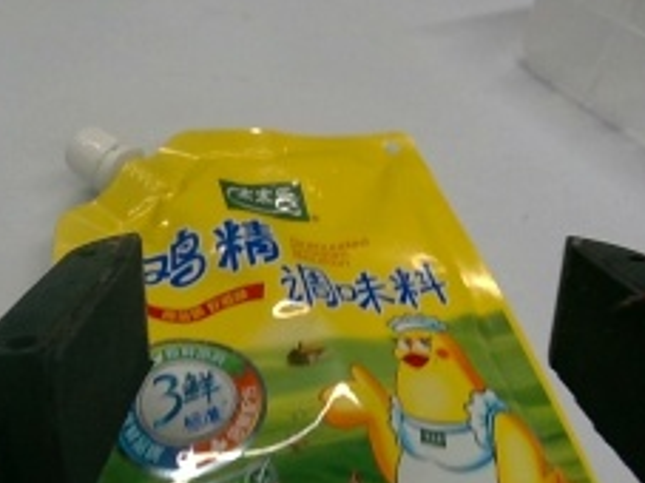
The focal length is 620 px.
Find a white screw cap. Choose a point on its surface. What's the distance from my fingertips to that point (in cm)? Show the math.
Where the fingertips would meet: at (342, 283), depth ≈ 11.4 cm
White screw cap: at (95, 154), depth ≈ 23.2 cm
Ahead = object depth − fingertip depth = 23.2 − 11.4 = 11.8 cm
Right of the fingertips ≈ -8.3 cm
Down from the fingertips ≈ -4.0 cm
Straight-line distance = √(ahead² + right² + down²) = √(11.8² + (-8.3)² + (-4.0)²) = 15.0 cm
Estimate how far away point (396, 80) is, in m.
0.336
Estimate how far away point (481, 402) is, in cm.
17.9
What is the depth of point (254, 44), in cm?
34.4
